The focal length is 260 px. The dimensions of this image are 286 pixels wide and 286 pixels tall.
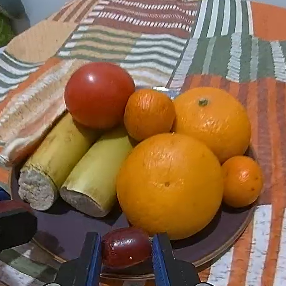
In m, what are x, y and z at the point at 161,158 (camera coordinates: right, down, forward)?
(0.010, 0.008, 0.141)

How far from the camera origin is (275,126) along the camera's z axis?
0.761ft

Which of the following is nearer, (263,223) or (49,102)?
(263,223)

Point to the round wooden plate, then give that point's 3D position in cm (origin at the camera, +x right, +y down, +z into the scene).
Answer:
(232, 232), at (5.7, 5.4, 14.8)

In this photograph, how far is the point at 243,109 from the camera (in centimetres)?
18.1

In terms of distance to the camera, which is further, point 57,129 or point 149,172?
point 57,129

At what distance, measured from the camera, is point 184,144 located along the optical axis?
14.6 centimetres

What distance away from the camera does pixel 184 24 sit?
427mm

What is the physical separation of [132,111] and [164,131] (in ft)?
0.079

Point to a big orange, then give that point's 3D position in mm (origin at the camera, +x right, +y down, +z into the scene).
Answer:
[170,183], at (14, 21, 134)

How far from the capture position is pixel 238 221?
15.5 cm

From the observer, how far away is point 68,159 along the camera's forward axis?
168 mm

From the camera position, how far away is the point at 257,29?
0.372 m

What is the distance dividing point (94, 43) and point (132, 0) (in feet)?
0.591

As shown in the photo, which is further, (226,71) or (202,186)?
(226,71)

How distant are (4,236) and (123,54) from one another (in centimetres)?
32.4

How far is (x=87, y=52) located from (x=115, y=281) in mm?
335

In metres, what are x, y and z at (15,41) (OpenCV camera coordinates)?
(-0.224, -0.191, 0.405)

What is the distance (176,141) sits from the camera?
0.482 feet
